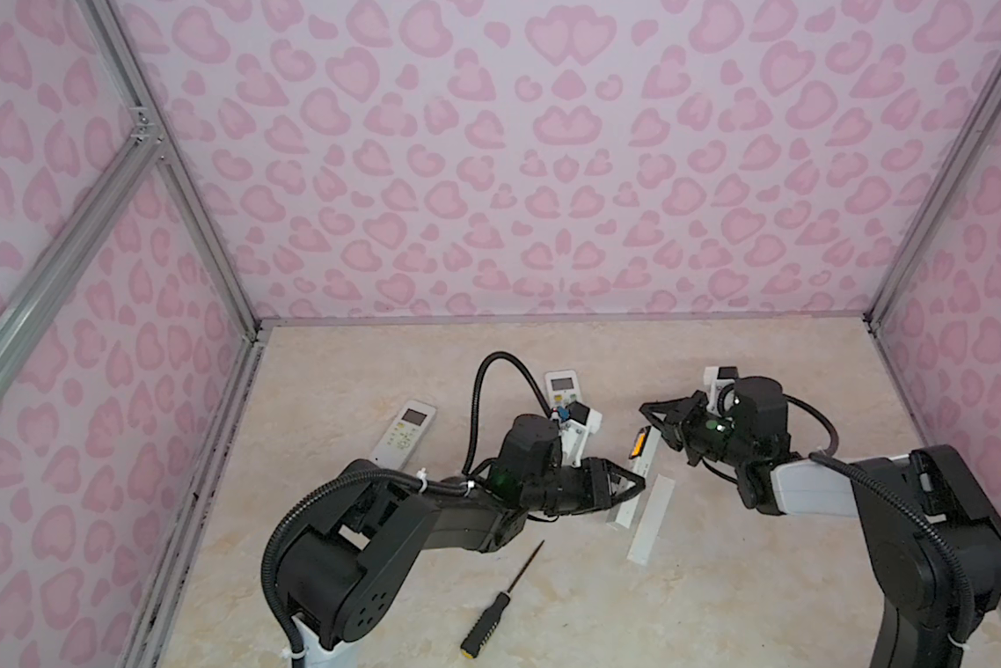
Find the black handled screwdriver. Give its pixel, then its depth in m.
(486, 626), 0.854 m
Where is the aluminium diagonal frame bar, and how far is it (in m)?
(77, 233), 0.775 m
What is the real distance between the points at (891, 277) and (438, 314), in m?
0.83
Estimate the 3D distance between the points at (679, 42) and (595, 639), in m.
0.81
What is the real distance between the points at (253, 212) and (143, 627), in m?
0.64
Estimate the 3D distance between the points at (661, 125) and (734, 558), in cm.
64.3
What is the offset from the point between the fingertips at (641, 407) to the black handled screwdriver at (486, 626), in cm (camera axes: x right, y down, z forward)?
-22.3, 27.8, -12.8
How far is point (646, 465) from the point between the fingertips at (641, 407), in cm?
10.5
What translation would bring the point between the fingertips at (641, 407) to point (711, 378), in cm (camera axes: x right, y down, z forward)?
9.5, -4.3, -3.3
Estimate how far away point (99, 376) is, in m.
0.87
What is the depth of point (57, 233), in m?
0.77
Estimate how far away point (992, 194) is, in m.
0.98
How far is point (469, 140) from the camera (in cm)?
99.6
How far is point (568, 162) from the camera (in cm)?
102.8
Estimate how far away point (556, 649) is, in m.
0.86
